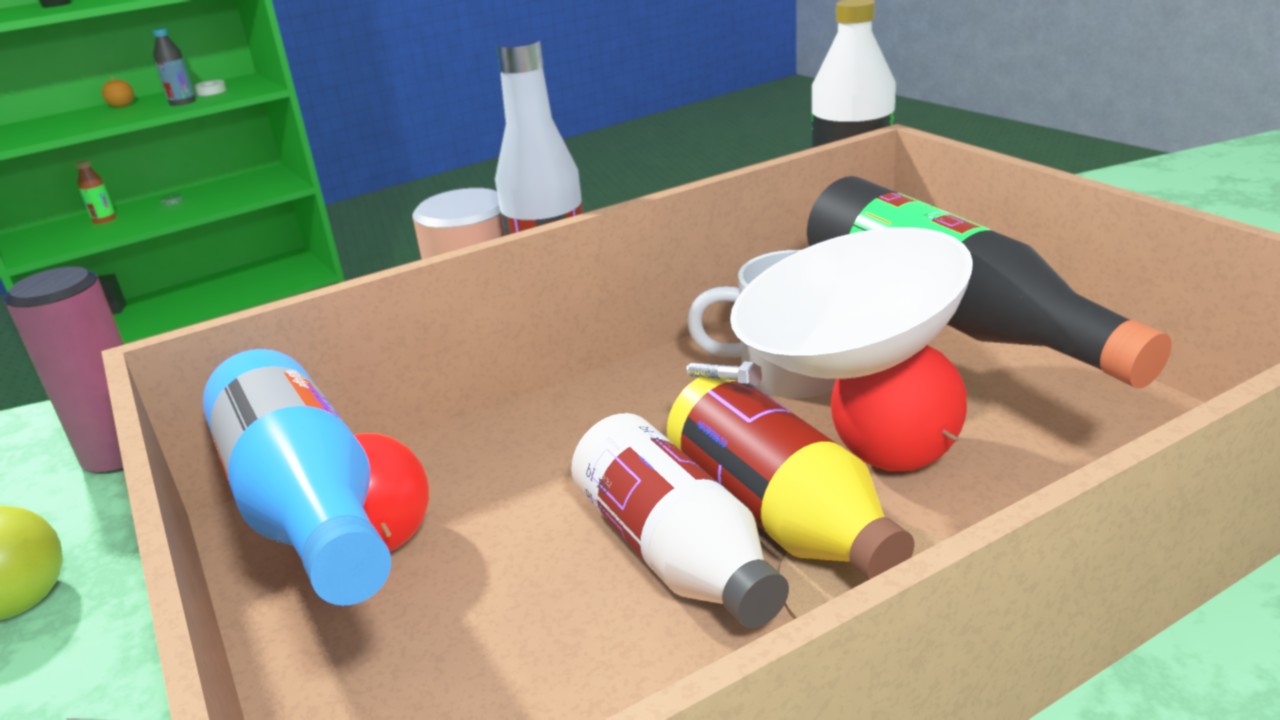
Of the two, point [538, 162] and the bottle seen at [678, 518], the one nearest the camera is the bottle seen at [678, 518].
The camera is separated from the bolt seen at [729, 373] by 21.5 inches.
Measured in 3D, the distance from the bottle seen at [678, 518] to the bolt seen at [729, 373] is 4.1 inches.
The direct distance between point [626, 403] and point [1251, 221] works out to 23.5 inches.
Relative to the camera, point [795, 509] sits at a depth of 19.1 inches.
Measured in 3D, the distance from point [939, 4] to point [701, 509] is 164.4 inches.
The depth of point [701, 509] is 18.8 inches.
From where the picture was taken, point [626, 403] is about 26.6 inches away.
